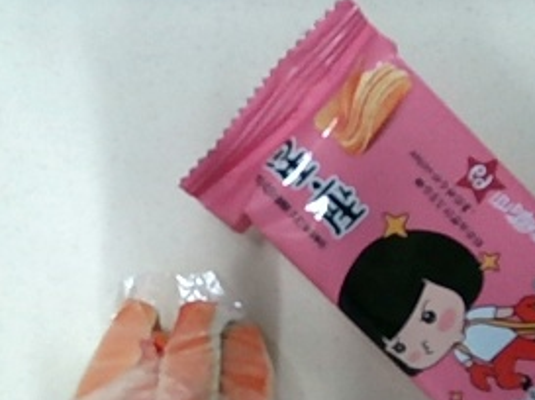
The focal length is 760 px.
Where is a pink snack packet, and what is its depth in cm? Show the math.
Position in the image: (345, 159)
Edge pixels: (360, 328), (510, 173)
Size in pixels = √((510 - 360)² + (328 - 173)²) = 216 px
Real size ≈ 4.7 cm
Depth = focal length · real size / size in pixels = 760 · 4.7 / 216 = 16.5 cm
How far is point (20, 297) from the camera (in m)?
0.21
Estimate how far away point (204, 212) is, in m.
0.20
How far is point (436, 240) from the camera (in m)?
0.17
